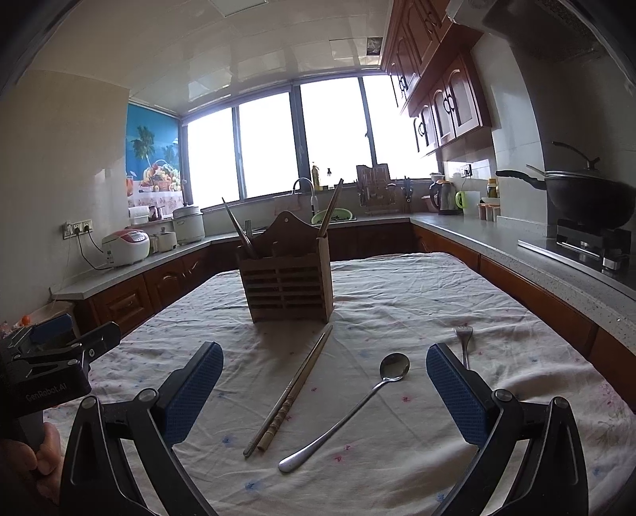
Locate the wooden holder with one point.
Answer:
[287, 278]

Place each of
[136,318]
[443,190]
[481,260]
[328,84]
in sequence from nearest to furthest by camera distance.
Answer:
[481,260], [136,318], [443,190], [328,84]

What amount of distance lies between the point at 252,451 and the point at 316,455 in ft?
0.184

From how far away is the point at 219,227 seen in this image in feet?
7.455

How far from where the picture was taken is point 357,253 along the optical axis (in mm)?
1583

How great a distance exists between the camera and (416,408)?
0.194m

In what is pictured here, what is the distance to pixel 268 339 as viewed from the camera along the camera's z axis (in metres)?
0.360

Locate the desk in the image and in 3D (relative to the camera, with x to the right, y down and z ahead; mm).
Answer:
[397,286], at (160, 30, 510)

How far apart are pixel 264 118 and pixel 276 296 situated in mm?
2398

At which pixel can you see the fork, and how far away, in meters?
[463, 341], 0.270 meters

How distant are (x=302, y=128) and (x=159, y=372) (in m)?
2.371

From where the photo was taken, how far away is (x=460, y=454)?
5.03 inches

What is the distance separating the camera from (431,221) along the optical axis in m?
1.171

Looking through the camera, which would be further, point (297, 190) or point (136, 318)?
point (297, 190)

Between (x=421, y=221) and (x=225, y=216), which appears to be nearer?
(x=421, y=221)

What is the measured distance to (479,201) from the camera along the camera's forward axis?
1.196 meters

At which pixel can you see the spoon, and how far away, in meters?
[395,366], 0.248 meters

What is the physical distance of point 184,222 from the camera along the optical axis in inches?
66.78

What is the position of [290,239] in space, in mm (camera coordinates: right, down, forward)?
(-58, -60, 434)

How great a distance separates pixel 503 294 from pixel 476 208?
1.098 metres

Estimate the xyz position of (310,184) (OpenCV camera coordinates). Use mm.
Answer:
(-117, -788, 2093)
